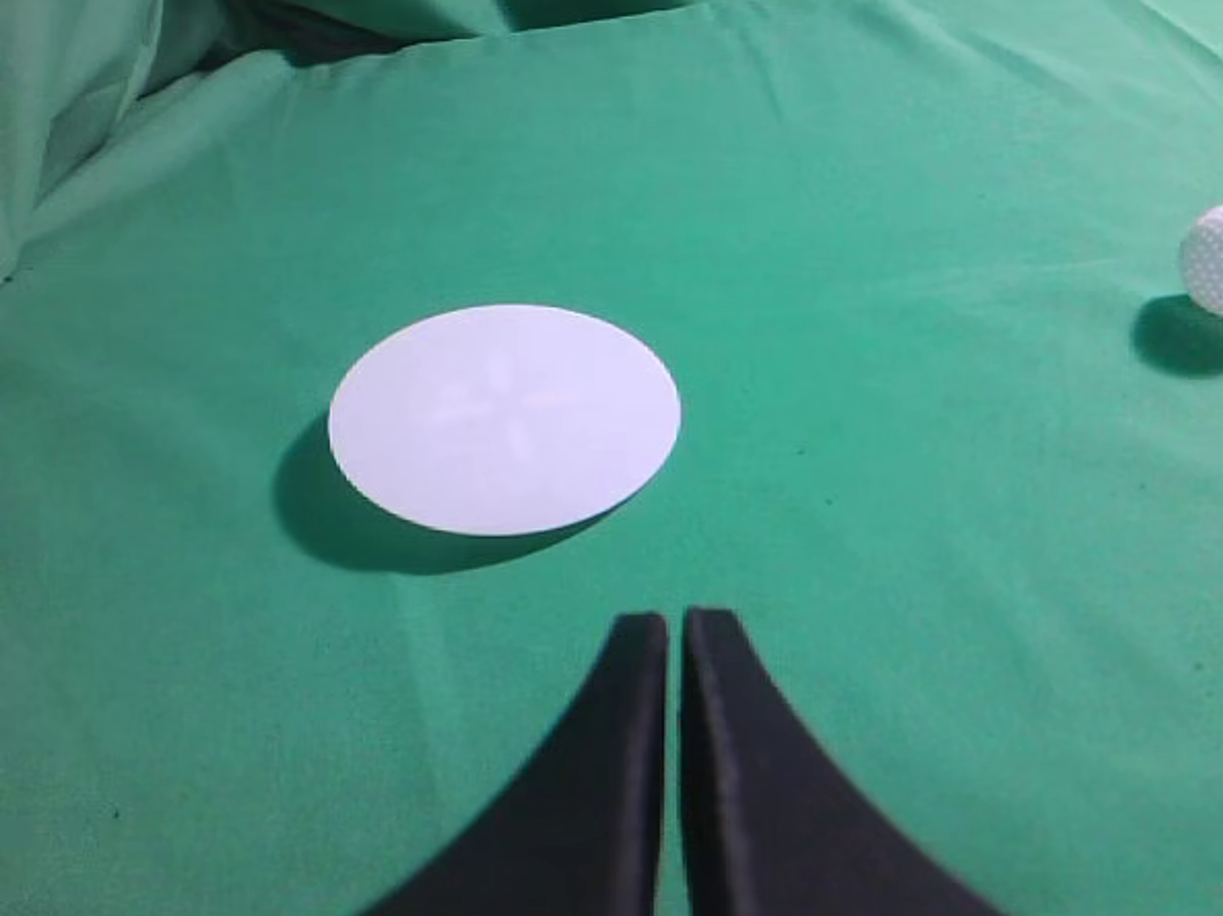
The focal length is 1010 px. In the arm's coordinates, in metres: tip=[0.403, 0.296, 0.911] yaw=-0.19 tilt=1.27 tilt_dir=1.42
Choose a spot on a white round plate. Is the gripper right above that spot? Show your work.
White round plate: at (506, 419)
Going straight down, the gripper lands: below the image
Error right in the image: about -0.068 m
Error up in the image: about 0.194 m
Image right, in the arm's axes = (cos(yaw), sin(yaw)) = (cos(-0.19), sin(-0.19)) = (0.982, -0.189)
Image up, in the arm's axes = (-sin(yaw), cos(yaw)) = (0.189, 0.982)
Move = error right * image right + error up * image up = -0.068 * (0.982, -0.189) + 0.194 * (0.189, 0.982) = (-0.030, 0.203) m
New position = tip + move = (0.403, 0.296) + (-0.030, 0.203) = (0.373, 0.499) m
Distance to move = sqrt((-0.030)^2 + 0.203^2) = 0.205 m
Lined up (within 0.02 m)? 0.205 >= 0.02, so no
